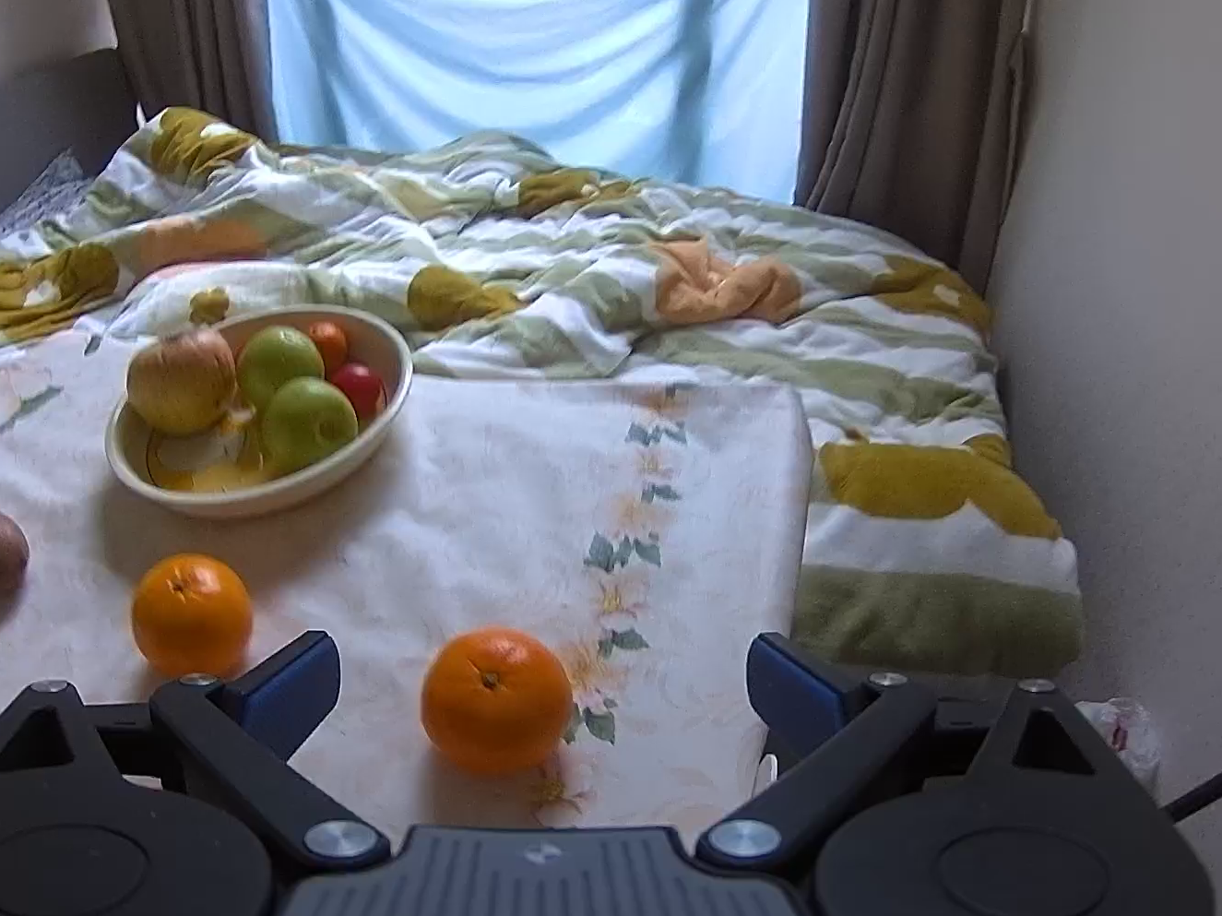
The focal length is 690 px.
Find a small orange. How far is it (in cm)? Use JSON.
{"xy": [189, 607], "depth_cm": 25.5}
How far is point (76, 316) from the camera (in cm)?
92.9
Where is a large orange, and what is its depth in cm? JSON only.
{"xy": [496, 694], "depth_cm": 23.1}
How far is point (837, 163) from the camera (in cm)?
114.9
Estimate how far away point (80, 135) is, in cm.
126.7
